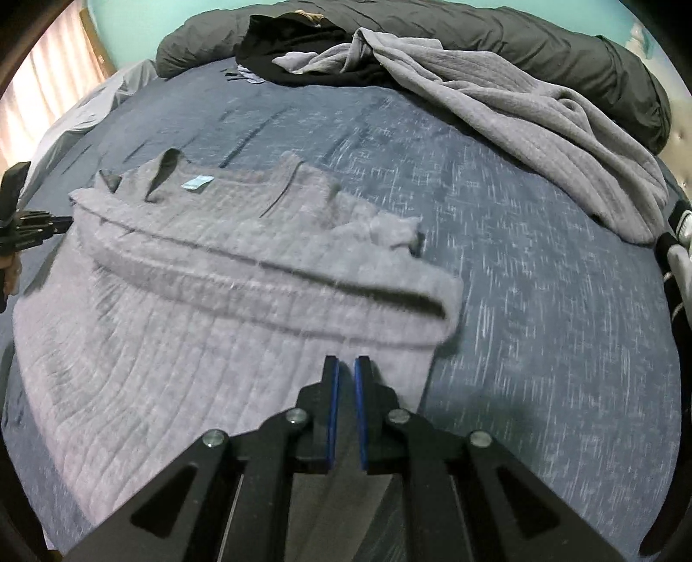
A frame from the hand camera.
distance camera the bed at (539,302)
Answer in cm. 13.8 cm
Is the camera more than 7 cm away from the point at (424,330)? yep
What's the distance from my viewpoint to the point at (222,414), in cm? 11.2 cm
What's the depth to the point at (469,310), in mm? 143 mm
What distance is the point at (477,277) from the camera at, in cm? 15.2 cm
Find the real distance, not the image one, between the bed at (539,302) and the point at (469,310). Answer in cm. 5.4 cm
